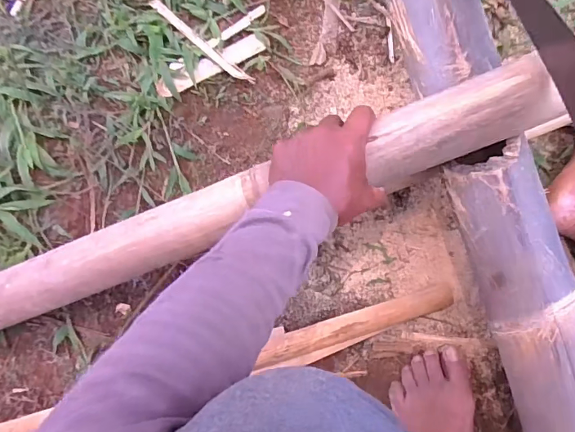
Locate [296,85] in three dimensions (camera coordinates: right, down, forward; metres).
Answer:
(0.019, -0.178, 0.664)

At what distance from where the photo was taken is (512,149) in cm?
44.8

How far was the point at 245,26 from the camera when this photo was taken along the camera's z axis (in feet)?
2.251

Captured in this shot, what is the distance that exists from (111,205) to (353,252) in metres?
0.333

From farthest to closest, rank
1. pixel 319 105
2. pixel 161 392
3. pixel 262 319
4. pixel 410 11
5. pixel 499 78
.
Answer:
pixel 319 105 → pixel 410 11 → pixel 499 78 → pixel 262 319 → pixel 161 392

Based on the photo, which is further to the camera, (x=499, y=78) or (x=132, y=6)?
(x=132, y=6)

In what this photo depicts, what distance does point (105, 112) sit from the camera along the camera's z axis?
0.691 m

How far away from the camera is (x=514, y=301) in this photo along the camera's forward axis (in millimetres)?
428

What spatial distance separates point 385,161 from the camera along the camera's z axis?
0.446m

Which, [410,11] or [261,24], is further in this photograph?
[261,24]

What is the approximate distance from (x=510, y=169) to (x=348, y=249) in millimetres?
234

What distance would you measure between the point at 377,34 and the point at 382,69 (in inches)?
2.06

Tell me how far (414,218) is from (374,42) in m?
0.257

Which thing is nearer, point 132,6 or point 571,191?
point 571,191

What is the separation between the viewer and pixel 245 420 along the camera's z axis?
21.6 centimetres

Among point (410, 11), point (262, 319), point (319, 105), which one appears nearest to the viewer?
point (262, 319)

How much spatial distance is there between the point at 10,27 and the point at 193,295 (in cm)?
62.1

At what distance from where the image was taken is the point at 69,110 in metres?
0.706

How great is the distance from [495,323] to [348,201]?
0.672 ft

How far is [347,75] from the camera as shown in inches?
25.91

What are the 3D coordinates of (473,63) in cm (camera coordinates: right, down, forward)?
(19.3, -15.5, 46.0)

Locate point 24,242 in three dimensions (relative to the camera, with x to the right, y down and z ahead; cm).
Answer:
(-33.8, 4.0, 66.8)

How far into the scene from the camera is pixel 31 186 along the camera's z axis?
26.70 inches
